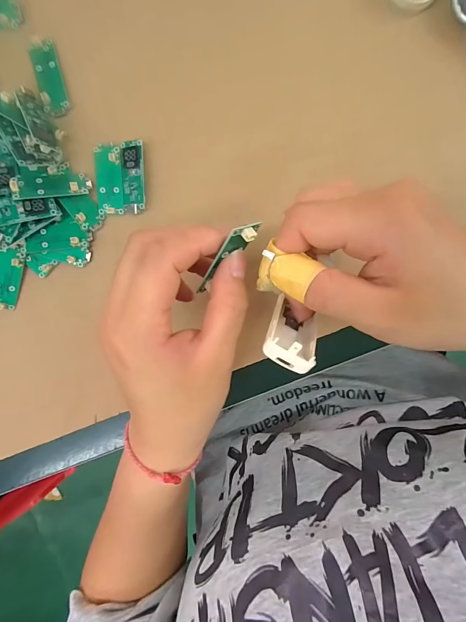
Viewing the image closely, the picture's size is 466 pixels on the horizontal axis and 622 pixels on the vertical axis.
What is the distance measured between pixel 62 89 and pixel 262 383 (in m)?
0.270

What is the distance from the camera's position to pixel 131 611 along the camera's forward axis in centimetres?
21.6

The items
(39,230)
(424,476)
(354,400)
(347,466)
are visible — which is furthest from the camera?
(354,400)

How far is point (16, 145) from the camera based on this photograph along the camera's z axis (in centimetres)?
21.3

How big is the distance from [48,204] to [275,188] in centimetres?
17.2

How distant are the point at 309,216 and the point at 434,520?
0.521ft

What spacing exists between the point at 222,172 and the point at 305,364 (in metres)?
0.181

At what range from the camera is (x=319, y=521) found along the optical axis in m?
0.172

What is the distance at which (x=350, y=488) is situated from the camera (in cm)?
18.0

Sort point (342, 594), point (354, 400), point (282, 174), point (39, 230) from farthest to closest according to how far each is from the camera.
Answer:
point (354, 400)
point (282, 174)
point (39, 230)
point (342, 594)

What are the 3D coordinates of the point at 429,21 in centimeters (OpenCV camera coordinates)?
(13.6, -19.9, 21.7)

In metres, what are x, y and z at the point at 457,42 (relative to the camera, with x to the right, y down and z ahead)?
(0.155, -0.185, 0.218)

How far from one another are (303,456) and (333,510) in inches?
1.60

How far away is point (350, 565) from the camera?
14.6cm

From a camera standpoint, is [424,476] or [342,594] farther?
[424,476]

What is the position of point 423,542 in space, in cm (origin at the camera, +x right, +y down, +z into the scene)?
(9.0, 11.0, 14.9)

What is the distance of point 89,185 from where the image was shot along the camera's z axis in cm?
23.3

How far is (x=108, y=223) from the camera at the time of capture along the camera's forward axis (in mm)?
239

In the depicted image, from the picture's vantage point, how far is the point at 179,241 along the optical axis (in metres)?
0.134

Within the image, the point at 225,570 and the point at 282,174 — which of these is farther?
the point at 282,174

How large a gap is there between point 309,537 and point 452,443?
0.097 metres

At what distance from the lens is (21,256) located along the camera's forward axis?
0.237 metres
